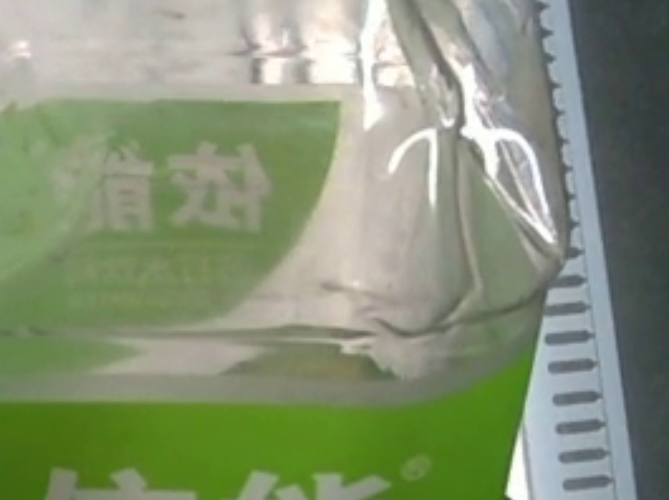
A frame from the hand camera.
Camera distance of the spot at pixel column 538, row 402 in inches? Number only. -> 15.3
depth of the spot at pixel column 122, row 486
In inches, please. Number only. -> 2.5
Which sits further from the lens, the spot at pixel column 119, row 415 or the spot at pixel column 634, row 263? -> spot at pixel column 634, row 263
how far away is the spot at pixel column 306, row 324 from the camera in this shot
In inches, please. Number only. -> 2.5
What's the camera depth reading for the spot at pixel column 349, row 440 in inches? Number only. -> 2.5
From this vantage point, how far off is the spot at pixel column 597, row 438 in inches? Number only. -> 15.4
Can you estimate how far the spot at pixel column 349, row 440 is from the spot at pixel column 634, row 263 in inches? Number only. -> 14.1
